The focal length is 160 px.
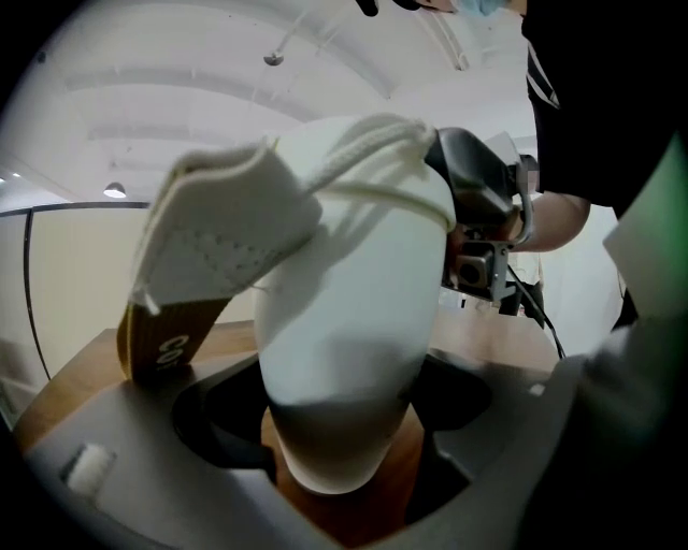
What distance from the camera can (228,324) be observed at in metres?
0.34

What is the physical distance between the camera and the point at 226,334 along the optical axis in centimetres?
28.1

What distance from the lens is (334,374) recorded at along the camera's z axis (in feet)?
0.19

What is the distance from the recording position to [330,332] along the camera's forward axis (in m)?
0.06

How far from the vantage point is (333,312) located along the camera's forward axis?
56 millimetres

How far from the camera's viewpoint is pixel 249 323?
0.36m

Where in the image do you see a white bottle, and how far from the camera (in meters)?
(344, 355), 0.058 meters

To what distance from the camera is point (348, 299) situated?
55 millimetres

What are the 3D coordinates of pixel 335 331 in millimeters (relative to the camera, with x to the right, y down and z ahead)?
(-2, 21, 56)

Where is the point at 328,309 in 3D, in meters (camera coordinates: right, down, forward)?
(-0.005, 0.013, 0.056)

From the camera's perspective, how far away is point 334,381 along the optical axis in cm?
5.9
